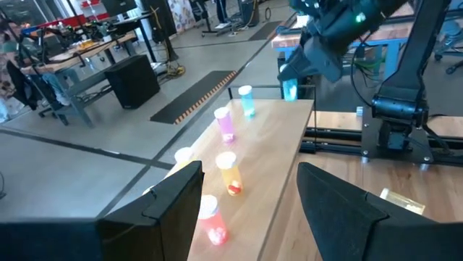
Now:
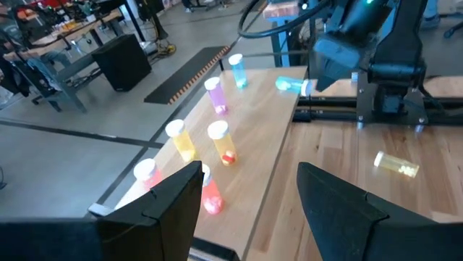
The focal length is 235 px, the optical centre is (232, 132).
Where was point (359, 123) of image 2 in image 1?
[363, 158]
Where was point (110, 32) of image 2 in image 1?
[123, 52]
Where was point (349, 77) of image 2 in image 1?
[354, 110]
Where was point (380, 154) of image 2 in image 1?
[385, 190]
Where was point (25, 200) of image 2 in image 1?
[22, 212]
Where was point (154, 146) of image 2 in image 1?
[157, 165]
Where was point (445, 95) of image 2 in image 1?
[451, 134]
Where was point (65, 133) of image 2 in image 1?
[69, 147]
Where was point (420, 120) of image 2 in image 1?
[425, 159]
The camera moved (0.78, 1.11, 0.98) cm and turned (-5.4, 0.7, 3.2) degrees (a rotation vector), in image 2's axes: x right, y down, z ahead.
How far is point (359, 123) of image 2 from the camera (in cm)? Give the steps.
Match in image 1: (363, 158)
Lens distortion: small
With the camera's turn undone = (363, 158) rotated by (5.4, -0.7, -3.2) degrees = (359, 128)
Disparity in y = 128 - 123 = 5 px, too small to triangulate
Estimated depth ~ 50.8 cm
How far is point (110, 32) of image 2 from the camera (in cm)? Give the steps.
Match in image 1: (123, 52)
Lens distortion: small
With the camera's turn undone = (123, 52) rotated by (5.4, -0.7, -3.2) degrees = (110, 33)
Disparity in y = 33 - 32 = 1 px, too small to triangulate
Estimated depth ~ 362.5 cm
